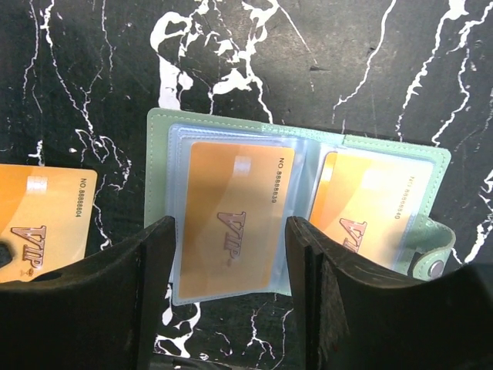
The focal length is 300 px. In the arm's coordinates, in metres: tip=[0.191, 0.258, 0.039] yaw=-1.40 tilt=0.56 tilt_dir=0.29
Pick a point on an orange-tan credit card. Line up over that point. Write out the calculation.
Orange-tan credit card: pixel (239, 181)
Where the gripper would land: (233, 210)
Offset right in the image ≈ 0.003 m
Offset up in the image ≈ 0.017 m
Image right, in the arm's axes = (cos(yaw), sin(yaw)) = (cos(-1.40), sin(-1.40)) = (0.170, -0.985)
Image up, in the arm's axes = (-sin(yaw), cos(yaw)) = (0.985, 0.170)
Move = offset right × image right + offset up × image up = 0.003 × (0.170, -0.985) + 0.017 × (0.985, 0.170) = (0.017, 0.000) m
Goal = tip + move = (0.191, 0.258) + (0.017, 0.000) = (0.208, 0.258) m
Length of the move = √(0.017² + 0.000²) = 0.017 m
Already lined up (within 0.02 m)? 0.017 < 0.02, so yes
